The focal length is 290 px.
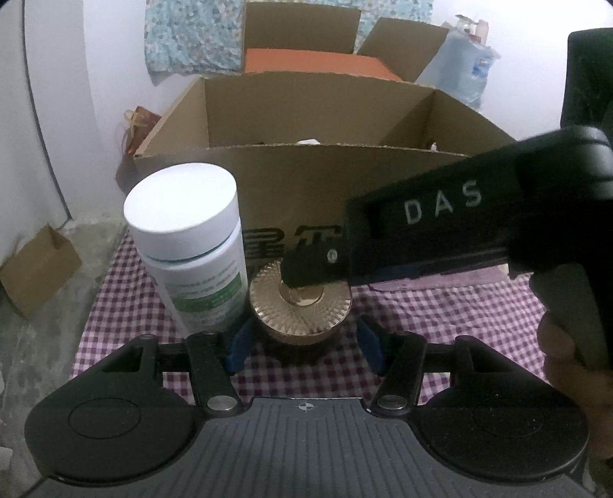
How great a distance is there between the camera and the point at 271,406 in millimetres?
61

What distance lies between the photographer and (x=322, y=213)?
167 millimetres

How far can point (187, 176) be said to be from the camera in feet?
0.39

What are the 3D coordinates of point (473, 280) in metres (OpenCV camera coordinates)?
(0.148, 0.025, 0.226)

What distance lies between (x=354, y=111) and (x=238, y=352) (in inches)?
12.52

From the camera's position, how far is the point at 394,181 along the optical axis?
157 millimetres

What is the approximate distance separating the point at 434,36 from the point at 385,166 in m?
0.70

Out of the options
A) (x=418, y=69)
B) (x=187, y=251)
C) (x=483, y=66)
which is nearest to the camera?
(x=187, y=251)

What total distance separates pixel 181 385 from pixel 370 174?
16.4 centimetres

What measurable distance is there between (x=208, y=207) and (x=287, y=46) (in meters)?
0.99

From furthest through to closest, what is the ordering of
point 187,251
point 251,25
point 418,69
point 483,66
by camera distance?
point 483,66 > point 251,25 > point 418,69 > point 187,251

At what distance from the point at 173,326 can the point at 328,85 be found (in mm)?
297

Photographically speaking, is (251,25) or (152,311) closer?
(152,311)

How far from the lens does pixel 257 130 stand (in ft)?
1.06

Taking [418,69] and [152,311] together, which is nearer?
[152,311]

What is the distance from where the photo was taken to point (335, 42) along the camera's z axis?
818 millimetres

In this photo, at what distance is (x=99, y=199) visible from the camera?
856 millimetres

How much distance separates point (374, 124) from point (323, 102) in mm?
75

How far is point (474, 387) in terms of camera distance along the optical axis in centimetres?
6.1

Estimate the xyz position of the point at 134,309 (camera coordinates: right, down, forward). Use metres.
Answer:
(-0.127, 0.042, 0.180)

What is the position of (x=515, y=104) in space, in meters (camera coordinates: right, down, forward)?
(1.364, -0.968, 1.339)

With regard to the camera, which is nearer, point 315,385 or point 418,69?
point 315,385

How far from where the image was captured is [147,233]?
9.4 centimetres
